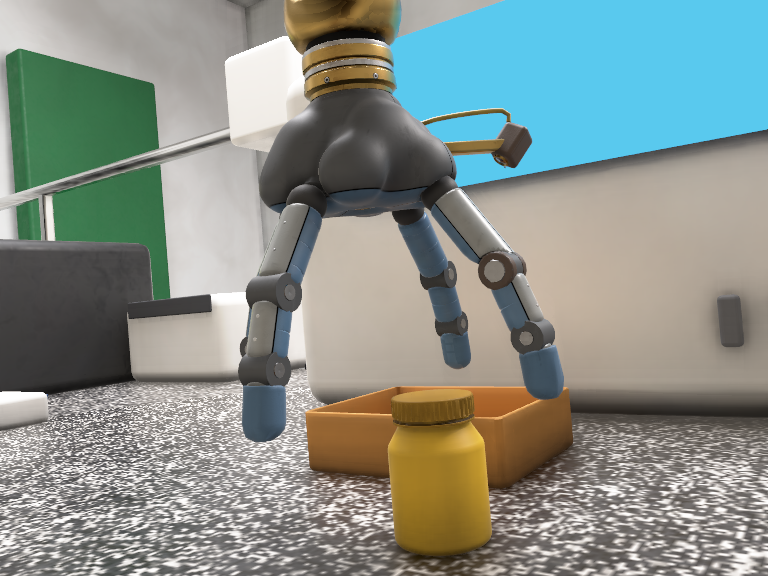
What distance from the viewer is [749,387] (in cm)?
65.4

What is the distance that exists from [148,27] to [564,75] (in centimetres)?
403.5

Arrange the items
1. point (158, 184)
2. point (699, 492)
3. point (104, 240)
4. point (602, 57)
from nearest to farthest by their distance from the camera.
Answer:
point (699, 492)
point (602, 57)
point (104, 240)
point (158, 184)

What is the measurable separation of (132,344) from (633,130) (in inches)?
52.52

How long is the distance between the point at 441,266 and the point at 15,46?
3.731 m

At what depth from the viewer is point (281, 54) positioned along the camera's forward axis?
1.530 meters

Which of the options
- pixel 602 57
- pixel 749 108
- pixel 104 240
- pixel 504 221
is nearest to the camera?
pixel 749 108

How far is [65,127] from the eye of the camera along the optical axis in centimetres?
346.5

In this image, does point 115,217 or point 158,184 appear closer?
point 115,217

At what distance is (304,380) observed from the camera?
140.9cm

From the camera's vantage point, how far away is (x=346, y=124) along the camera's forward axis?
1.294 ft

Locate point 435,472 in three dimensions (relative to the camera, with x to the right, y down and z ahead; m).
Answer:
(0.030, 0.106, 0.386)

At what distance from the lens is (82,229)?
3.497 metres

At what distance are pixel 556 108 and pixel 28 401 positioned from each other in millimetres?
908

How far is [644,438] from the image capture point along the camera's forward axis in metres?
0.640

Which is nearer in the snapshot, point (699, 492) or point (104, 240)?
point (699, 492)

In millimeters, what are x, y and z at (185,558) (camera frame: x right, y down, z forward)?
(-124, 170, 421)

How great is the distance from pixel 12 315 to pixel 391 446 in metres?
1.340

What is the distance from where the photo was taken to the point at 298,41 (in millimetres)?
424

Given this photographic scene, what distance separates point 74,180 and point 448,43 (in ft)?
5.585

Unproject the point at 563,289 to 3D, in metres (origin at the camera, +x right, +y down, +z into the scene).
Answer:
(0.202, 0.002, 0.754)

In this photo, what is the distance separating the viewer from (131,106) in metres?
3.803

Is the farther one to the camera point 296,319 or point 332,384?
point 296,319
